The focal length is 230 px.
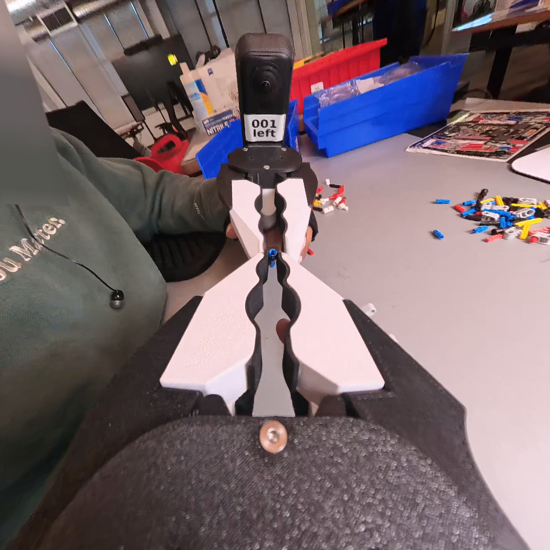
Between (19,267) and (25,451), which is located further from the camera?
(19,267)

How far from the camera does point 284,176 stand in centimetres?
21.6

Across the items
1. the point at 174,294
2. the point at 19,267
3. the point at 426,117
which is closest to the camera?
the point at 19,267

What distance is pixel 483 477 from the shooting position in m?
0.133

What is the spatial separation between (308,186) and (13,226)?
0.263m

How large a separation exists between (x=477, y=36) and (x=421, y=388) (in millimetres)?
2516

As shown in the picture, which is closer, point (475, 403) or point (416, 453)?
point (416, 453)

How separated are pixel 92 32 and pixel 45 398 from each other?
272.84 inches

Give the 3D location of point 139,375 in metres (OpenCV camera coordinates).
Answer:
(-0.039, 0.029, 0.065)

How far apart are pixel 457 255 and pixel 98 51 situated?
22.838 feet

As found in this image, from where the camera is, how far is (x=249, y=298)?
9.5cm

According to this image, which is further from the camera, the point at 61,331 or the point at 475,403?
the point at 61,331

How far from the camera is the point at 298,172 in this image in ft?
0.726

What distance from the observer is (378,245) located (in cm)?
29.1

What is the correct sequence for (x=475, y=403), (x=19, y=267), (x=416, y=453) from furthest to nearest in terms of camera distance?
(x=19, y=267), (x=475, y=403), (x=416, y=453)

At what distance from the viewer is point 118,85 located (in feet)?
15.469

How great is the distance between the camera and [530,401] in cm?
15.0

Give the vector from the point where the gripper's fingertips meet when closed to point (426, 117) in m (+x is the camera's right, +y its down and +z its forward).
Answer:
(0.326, -0.323, 0.342)

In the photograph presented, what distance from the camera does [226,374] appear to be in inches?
2.59

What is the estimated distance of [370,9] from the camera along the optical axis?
2430 millimetres

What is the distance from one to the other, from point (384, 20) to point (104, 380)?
13.458 ft

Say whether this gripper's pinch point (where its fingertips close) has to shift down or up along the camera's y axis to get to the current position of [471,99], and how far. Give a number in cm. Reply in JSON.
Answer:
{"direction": "up", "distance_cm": 39.5}

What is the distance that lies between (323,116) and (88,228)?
465 millimetres

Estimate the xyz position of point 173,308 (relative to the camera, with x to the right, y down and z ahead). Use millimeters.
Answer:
(-141, 47, 319)

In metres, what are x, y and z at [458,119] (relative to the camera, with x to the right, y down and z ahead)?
(0.383, -0.323, 0.481)

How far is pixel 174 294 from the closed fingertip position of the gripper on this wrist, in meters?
0.246

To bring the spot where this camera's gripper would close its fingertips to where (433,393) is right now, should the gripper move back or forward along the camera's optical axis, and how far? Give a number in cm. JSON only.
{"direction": "back", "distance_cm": 9.1}
